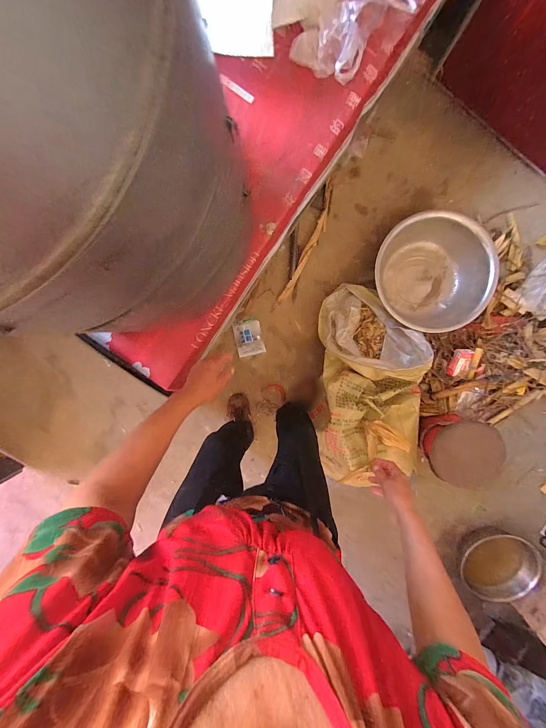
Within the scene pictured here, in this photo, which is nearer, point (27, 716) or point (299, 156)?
point (27, 716)

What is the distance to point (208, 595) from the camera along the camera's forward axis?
0.682 ft

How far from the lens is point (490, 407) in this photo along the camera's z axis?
1105 millimetres

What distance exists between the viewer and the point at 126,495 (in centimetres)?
35.5

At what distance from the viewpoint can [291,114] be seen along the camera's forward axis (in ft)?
2.124

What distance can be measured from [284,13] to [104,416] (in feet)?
4.228

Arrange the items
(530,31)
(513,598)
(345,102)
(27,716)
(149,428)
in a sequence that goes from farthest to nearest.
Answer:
(513,598) → (530,31) → (345,102) → (149,428) → (27,716)

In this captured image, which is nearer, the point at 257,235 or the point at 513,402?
the point at 257,235

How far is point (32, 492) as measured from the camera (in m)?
1.206

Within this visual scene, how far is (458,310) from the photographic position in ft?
3.357

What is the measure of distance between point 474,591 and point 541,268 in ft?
4.506

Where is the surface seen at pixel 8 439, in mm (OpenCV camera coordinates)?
(-1063, 305, 1097)

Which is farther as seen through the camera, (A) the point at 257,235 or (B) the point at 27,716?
(A) the point at 257,235

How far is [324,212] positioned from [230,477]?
3.161ft

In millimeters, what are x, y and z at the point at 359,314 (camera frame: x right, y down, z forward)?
(323, -184, 1016)

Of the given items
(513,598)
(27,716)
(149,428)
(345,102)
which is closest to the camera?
(27,716)

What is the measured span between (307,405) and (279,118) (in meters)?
0.898

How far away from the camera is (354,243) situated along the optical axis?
1.054 meters

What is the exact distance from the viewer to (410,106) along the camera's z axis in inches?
38.50

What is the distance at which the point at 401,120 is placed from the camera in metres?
0.999

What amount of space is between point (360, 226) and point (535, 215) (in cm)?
64.4

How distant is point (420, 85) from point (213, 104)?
1000 mm

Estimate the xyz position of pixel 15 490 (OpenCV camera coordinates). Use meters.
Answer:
(-1.094, 0.539, 1.162)
